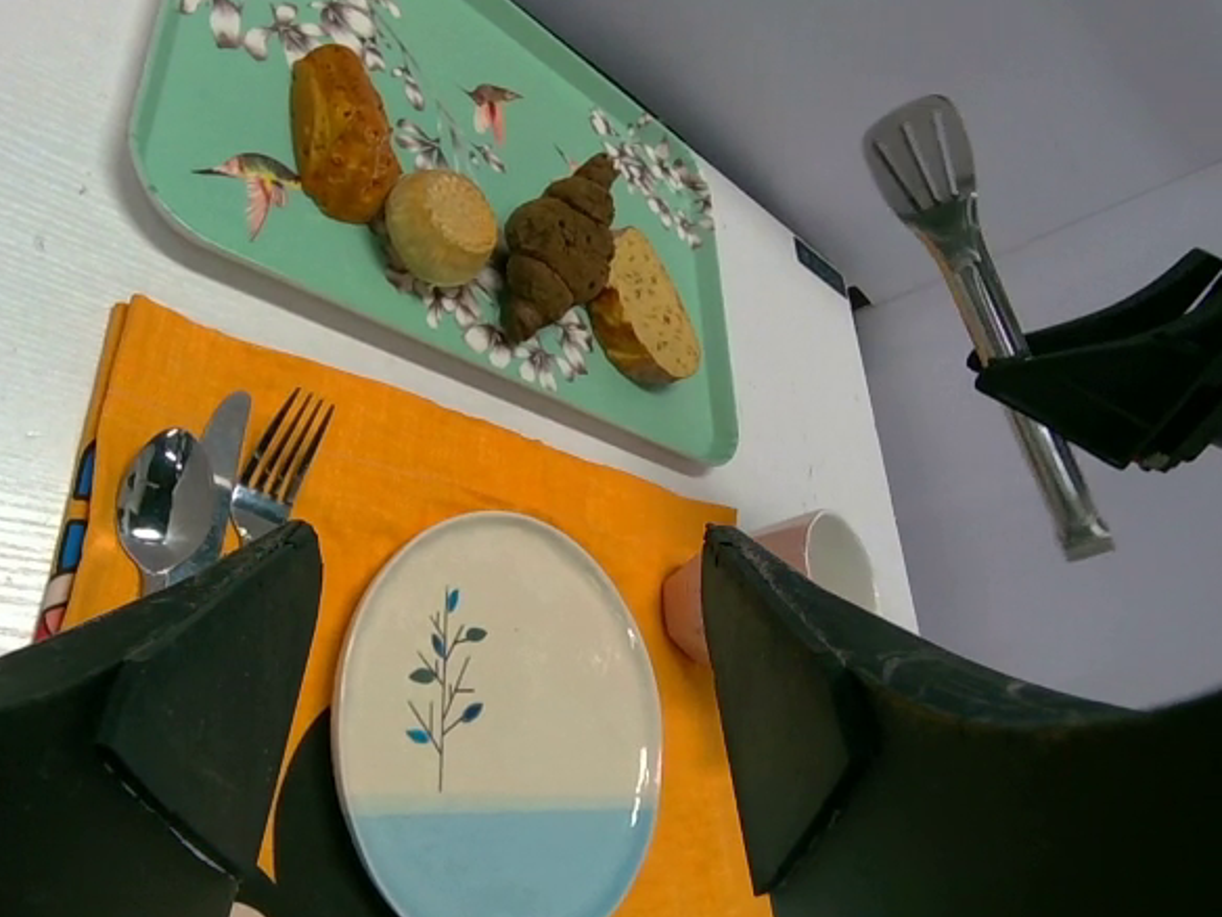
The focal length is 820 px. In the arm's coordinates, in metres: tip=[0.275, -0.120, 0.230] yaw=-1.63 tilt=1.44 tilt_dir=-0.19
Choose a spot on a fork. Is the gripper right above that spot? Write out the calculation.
Fork: at (289, 442)
Going straight down, the gripper lands at: (96, 704)
Error right in the picture ≈ 0.049 m
Error up in the picture ≈ 0.119 m
Picture right, in the arm's axes = (cos(yaw), sin(yaw)) = (cos(-1.63), sin(-1.63)) = (-0.059, -0.998)
Picture up, in the arm's axes = (-sin(yaw), cos(yaw)) = (0.998, -0.059)
Move = error right × picture right + error up × picture up = 0.049 × (-0.059, -0.998) + 0.119 × (0.998, -0.059) = (0.116, -0.056) m
Target = tip + move = (0.275, -0.120) + (0.116, -0.056) = (0.391, -0.176) m
Distance to move = √(0.116² + (-0.056)²) = 0.129 m
Lined up (within 0.02 m)? 0.129 ≥ 0.02, so no
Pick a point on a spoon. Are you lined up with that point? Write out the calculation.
Spoon: at (164, 503)
Going straight down, the gripper lands at: (96, 704)
Error right in the picture ≈ 0.003 m
Error up in the picture ≈ 0.073 m
Picture right, in the arm's axes = (cos(yaw), sin(yaw)) = (cos(-1.63), sin(-1.63)) = (-0.059, -0.998)
Picture up, in the arm's axes = (-sin(yaw), cos(yaw)) = (0.998, -0.059)
Move = error right × picture right + error up × picture up = 0.003 × (-0.059, -0.998) + 0.073 × (0.998, -0.059) = (0.073, -0.007) m
Target = tip + move = (0.275, -0.120) + (0.073, -0.007) = (0.348, -0.127) m
Distance to move = √(0.073² + (-0.007)²) = 0.073 m
Lined up (within 0.02 m)? 0.073 ≥ 0.02, so no
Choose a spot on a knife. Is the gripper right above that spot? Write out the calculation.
Knife: at (224, 432)
Going straight down, the gripper lands at: (96, 704)
Error right in the picture ≈ 0.023 m
Error up in the picture ≈ 0.117 m
Picture right, in the arm's axes = (cos(yaw), sin(yaw)) = (cos(-1.63), sin(-1.63)) = (-0.059, -0.998)
Picture up, in the arm's axes = (-sin(yaw), cos(yaw)) = (0.998, -0.059)
Move = error right × picture right + error up × picture up = 0.023 × (-0.059, -0.998) + 0.117 × (0.998, -0.059) = (0.115, -0.030) m
Target = tip + move = (0.275, -0.120) + (0.115, -0.030) = (0.390, -0.150) m
Distance to move = √(0.115² + (-0.030)²) = 0.119 m
Lined up (within 0.02 m)? 0.119 ≥ 0.02, so no
